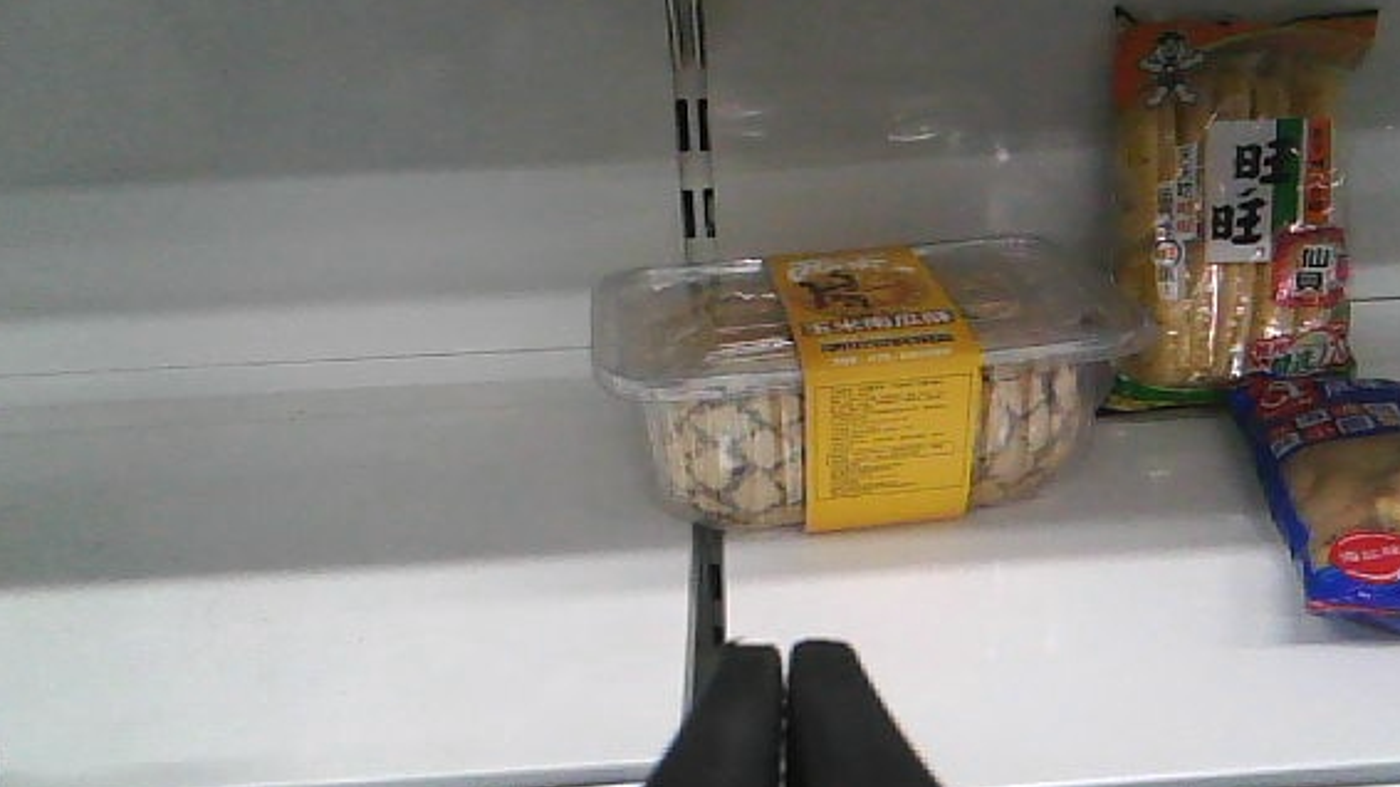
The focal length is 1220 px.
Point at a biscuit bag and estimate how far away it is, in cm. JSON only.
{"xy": [1230, 231], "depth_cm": 62.0}
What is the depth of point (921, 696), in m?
0.444
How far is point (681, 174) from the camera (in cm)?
68.2
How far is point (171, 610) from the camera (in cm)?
52.3
